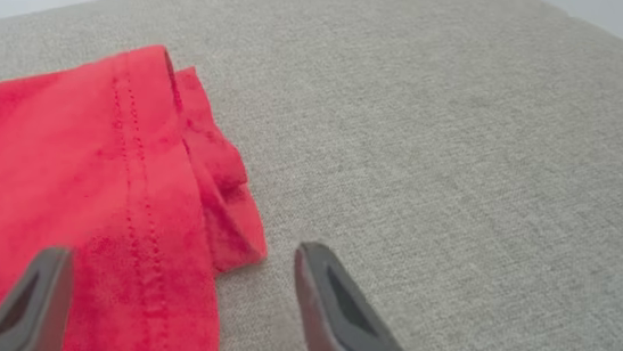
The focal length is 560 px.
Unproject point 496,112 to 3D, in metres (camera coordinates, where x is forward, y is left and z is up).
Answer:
(0.243, -0.073, 0.025)

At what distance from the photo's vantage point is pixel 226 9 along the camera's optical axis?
12.43 inches

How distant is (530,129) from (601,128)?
0.028 m

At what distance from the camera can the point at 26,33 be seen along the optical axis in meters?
0.288

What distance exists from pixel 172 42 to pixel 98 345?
19.2cm

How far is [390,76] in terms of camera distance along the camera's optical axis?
26.0 cm

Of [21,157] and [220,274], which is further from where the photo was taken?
[220,274]

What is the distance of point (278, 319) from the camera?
0.154 meters

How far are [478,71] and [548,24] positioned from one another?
8.6 centimetres

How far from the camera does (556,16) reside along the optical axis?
343mm

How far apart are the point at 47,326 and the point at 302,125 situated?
153 millimetres

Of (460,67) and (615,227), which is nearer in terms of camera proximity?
(615,227)

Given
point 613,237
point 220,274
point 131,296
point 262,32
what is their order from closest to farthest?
point 131,296 → point 220,274 → point 613,237 → point 262,32

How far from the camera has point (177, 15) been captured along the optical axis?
12.07 inches

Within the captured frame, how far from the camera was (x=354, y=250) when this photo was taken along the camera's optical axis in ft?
0.578

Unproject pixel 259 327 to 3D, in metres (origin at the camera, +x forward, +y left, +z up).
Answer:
(0.152, 0.014, -0.042)

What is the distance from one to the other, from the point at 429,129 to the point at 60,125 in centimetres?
14.0

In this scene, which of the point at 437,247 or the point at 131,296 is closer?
the point at 131,296

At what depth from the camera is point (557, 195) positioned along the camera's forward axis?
20.6 cm

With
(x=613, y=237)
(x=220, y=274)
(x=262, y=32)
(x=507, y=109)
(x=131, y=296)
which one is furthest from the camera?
(x=262, y=32)

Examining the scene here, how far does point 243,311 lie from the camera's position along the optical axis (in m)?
0.155

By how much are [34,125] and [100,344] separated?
70 mm

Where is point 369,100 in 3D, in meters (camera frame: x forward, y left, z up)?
(0.241, -0.023, 0.030)
